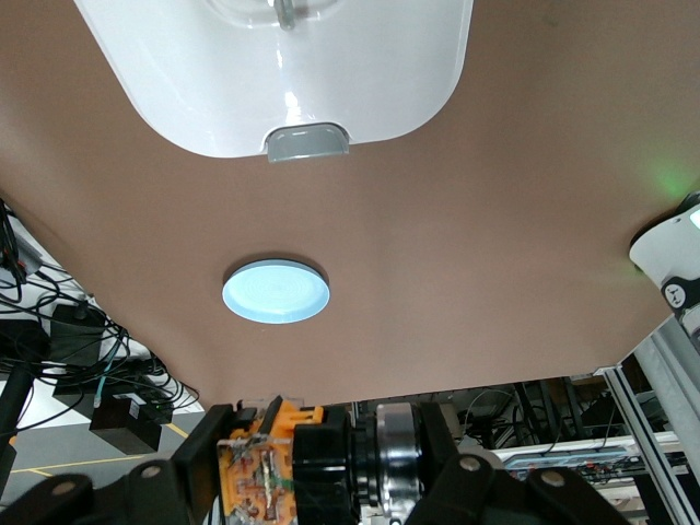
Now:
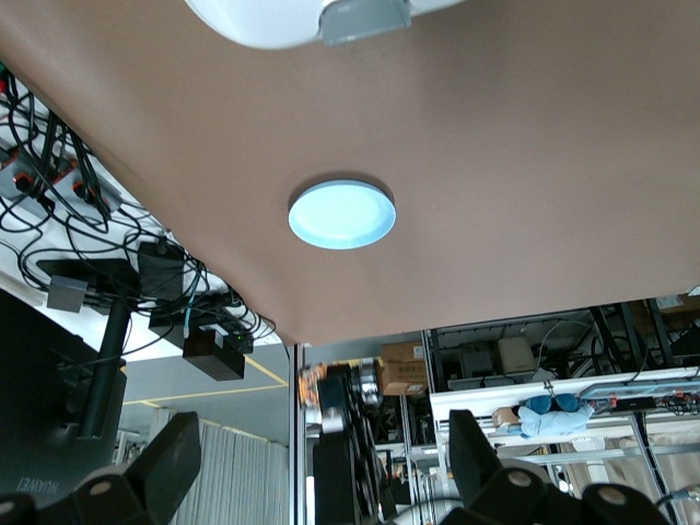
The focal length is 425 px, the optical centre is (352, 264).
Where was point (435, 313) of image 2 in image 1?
[366, 385]
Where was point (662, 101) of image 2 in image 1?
[563, 214]
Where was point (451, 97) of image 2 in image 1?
[385, 196]
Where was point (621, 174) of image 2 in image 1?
[533, 270]
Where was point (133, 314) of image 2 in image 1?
[36, 381]
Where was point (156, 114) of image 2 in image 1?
[93, 186]
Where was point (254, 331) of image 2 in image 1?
[175, 400]
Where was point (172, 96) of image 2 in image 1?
[112, 172]
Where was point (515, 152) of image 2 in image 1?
[442, 246]
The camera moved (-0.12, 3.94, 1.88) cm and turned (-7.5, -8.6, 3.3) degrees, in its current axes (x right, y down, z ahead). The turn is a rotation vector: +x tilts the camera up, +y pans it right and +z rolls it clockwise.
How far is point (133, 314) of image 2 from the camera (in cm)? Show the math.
In image 1: (36, 381)
Lens distortion: small
With the camera's turn undone = (36, 381) rotated by (7.5, 8.6, -3.3) degrees = (137, 329)
Shift in y = 329 - 314 = 15 px
Pixels from centre = 329 - 264 = 65 px
Depth = (focal length * move down - pixels from centre * move ahead) / shift = (425 * 3.94 - 65 * 1.88) / 15 = (1674.5 - 122.2) / 15 = 1552.3 / 15 = 103.5 cm
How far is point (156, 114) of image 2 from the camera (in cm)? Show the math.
In image 1: (93, 186)
Lens distortion: small
With the camera's turn undone = (93, 186) rotated by (7.5, 8.6, -3.3) degrees = (162, 148)
Shift in y = 148 - 114 = 34 px
Pixels from centre = 148 - 264 = -116 px
Depth = (focal length * move down - pixels from centre * move ahead) / shift = (425 * 3.94 - (-116) * 1.88) / 34 = (1674.5 - (-218.08)) / 34 = 1892.58 / 34 = 55.7 cm
